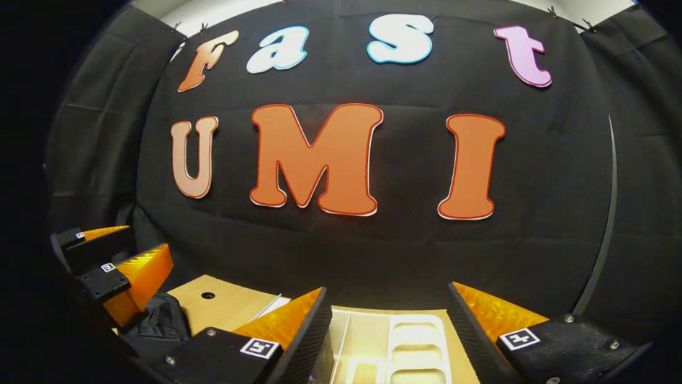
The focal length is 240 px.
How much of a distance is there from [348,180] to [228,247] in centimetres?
52.1

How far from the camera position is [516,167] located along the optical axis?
46.3 centimetres

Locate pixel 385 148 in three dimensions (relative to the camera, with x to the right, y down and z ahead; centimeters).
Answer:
(10.5, -11.7, 53.5)

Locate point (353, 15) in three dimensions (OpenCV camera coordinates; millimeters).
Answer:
(6, -634, 528)

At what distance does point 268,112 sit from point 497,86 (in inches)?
24.74

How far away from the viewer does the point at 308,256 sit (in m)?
0.655

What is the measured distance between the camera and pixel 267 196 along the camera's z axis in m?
0.630

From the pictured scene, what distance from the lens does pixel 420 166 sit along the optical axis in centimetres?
52.4

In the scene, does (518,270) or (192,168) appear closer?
(518,270)

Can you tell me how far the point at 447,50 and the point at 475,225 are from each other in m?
0.548

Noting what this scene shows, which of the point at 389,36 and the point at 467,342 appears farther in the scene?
the point at 389,36

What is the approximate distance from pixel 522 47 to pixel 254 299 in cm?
129.5

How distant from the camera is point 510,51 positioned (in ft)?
1.342

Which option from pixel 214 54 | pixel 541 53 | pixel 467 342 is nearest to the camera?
pixel 467 342

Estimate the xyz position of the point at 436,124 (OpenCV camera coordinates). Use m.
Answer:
(0.225, -0.184, 0.497)

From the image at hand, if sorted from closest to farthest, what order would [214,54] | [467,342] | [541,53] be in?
[467,342] < [541,53] < [214,54]

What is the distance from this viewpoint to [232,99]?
0.623 meters

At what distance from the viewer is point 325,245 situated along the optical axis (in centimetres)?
63.1

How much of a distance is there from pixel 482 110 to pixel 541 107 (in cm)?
20.2

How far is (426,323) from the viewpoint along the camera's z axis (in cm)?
34.5

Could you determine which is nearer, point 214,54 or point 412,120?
point 412,120

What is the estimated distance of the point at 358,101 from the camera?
21.15 inches

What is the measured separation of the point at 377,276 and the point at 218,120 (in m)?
0.729
